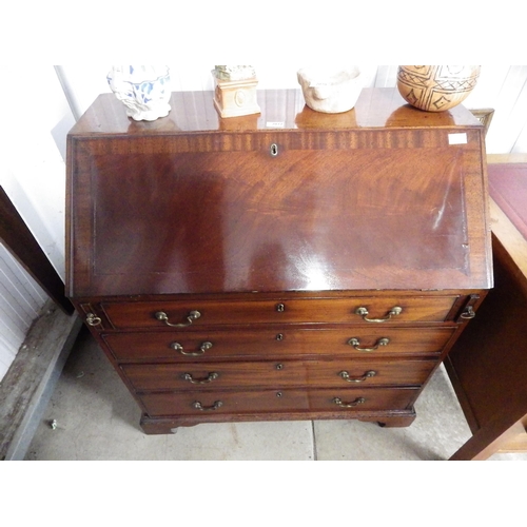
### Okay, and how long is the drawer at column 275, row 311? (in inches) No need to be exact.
approximately 32 inches

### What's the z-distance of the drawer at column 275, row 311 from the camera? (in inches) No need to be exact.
approximately 42 inches

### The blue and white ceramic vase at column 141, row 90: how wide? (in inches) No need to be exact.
approximately 6 inches

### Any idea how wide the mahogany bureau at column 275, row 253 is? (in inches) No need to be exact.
approximately 38 inches

